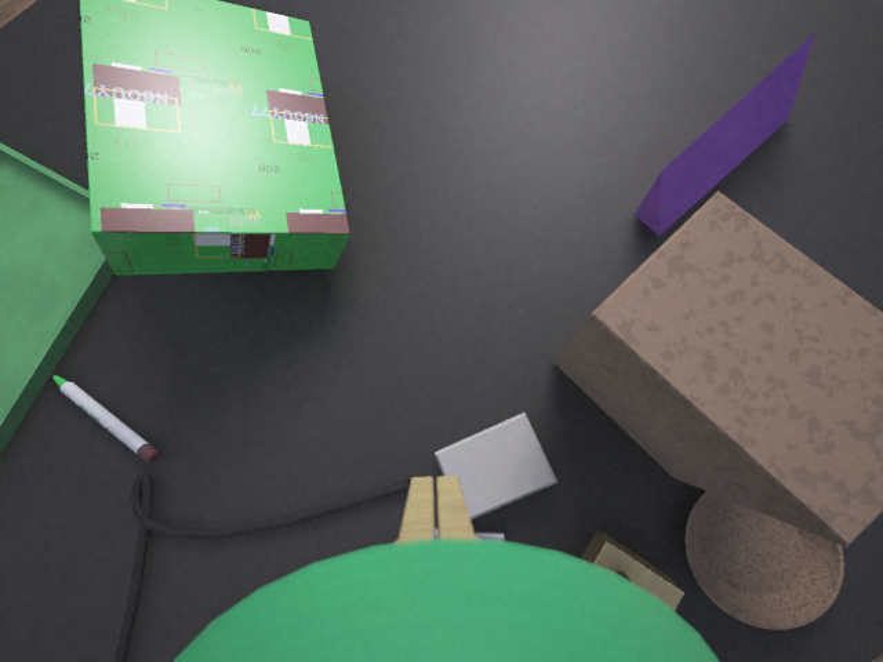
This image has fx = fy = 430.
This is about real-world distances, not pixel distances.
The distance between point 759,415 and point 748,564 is 0.148 m.
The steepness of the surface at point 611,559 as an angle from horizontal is 0 deg.
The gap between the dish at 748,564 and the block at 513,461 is 0.064 m.
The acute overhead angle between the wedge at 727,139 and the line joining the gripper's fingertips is 39 deg.
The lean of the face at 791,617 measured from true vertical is 36 deg.
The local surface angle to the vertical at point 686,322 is 90 deg.
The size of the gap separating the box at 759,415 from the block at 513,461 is 0.033 m.
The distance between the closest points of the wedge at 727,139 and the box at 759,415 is 0.043 m.
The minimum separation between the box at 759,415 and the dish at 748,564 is 0.011 m.
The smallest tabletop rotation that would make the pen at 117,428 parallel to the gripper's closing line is 34 deg.
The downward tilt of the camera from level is 76 deg.
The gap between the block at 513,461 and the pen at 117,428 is 0.182 m.
